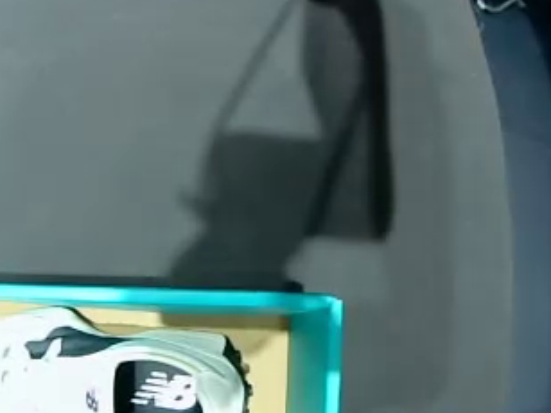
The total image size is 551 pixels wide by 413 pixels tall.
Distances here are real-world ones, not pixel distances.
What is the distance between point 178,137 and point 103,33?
0.182 m

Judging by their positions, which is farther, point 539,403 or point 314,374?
point 539,403

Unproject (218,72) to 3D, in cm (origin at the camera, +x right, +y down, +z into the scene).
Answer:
(-6.2, -15.0, 40.1)

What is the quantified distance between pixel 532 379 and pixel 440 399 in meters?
1.228

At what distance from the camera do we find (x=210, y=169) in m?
0.377

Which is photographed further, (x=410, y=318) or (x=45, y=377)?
(x=410, y=318)

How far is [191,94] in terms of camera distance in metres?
0.392

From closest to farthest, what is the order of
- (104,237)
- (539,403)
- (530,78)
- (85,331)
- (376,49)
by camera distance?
(85,331) → (104,237) → (376,49) → (539,403) → (530,78)

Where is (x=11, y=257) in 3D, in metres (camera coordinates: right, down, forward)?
(-0.278, 0.040, 0.330)

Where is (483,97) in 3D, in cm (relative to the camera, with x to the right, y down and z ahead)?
(27.9, -16.2, 45.0)

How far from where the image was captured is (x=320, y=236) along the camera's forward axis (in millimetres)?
377

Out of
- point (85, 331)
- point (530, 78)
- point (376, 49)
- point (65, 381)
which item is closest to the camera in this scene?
point (65, 381)

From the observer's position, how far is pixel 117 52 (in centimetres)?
39.3

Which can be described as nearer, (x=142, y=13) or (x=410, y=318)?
(x=410, y=318)

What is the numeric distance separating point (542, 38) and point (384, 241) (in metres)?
2.044

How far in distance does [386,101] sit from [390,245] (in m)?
0.169

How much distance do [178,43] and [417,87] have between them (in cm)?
28.5

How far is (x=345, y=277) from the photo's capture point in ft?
1.221

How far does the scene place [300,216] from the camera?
14.91 inches

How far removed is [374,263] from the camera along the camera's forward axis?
1.246 feet

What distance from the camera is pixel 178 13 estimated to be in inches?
16.26

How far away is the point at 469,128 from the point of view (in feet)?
1.426

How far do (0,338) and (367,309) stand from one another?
0.355m
